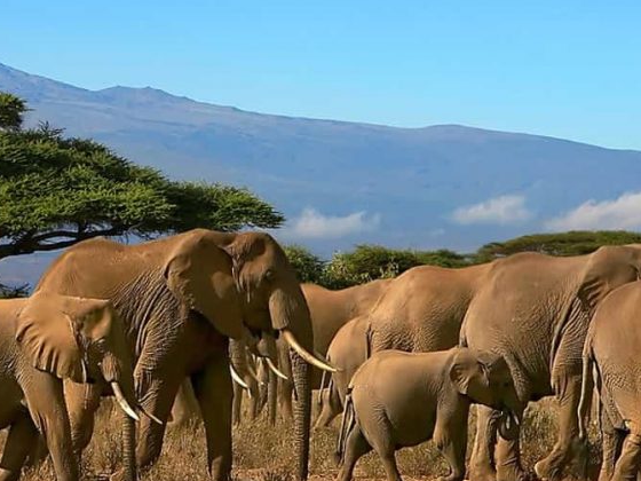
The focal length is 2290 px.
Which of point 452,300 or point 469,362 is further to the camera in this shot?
point 452,300

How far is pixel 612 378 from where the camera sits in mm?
15757

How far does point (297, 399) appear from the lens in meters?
17.1

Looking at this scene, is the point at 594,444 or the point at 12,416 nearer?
the point at 12,416

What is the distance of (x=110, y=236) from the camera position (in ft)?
131

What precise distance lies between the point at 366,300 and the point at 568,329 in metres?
7.61

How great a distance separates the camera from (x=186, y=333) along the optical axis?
15.9 meters

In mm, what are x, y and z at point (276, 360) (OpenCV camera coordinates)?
(-476, 1293, 24788)

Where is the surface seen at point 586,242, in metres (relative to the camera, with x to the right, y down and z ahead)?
(6.36, 0.04, 55.51)

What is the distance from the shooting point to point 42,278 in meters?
16.0

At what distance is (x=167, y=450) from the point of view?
19233 millimetres

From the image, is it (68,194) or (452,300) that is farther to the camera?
(68,194)

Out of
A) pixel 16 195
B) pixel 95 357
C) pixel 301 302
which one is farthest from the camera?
pixel 16 195

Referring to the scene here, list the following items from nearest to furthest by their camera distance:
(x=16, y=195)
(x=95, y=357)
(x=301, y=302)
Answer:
1. (x=95, y=357)
2. (x=301, y=302)
3. (x=16, y=195)

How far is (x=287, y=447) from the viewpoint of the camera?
810 inches

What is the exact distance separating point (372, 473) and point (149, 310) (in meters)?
3.57

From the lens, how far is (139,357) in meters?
15.9

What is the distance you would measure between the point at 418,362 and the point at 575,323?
1.94 meters

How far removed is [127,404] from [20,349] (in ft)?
2.61

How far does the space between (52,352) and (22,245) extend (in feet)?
87.1

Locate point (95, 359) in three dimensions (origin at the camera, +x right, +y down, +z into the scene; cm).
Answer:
(-136, 72, 1377)

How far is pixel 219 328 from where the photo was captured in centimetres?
1586

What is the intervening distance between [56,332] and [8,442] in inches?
40.1
